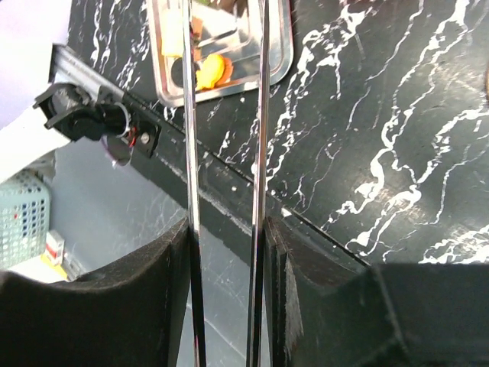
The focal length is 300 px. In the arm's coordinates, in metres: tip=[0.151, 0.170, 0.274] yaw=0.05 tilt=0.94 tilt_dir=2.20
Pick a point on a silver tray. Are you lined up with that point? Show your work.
Silver tray: at (231, 36)
Going straight down, the gripper lands at: (363, 176)
Gap right in the picture ≈ -0.191 m
Gap up in the picture ≈ 0.193 m
Picture right, in the arm's axes = (cos(yaw), sin(yaw)) = (cos(0.05), sin(0.05)) = (0.999, 0.050)
Picture up, in the arm's axes = (-sin(yaw), cos(yaw)) = (-0.050, 0.999)
Move = gap right × picture right + gap up × picture up = -0.191 × (0.999, 0.050) + 0.193 × (-0.050, 0.999) = (-0.200, 0.183) m
Target = tip + move = (0.151, 0.170) + (-0.200, 0.183) = (-0.049, 0.353) m
Distance to move = √((-0.200)² + 0.183²) = 0.271 m
Lined up (within 0.02 m)? 0.271 ≥ 0.02, so no
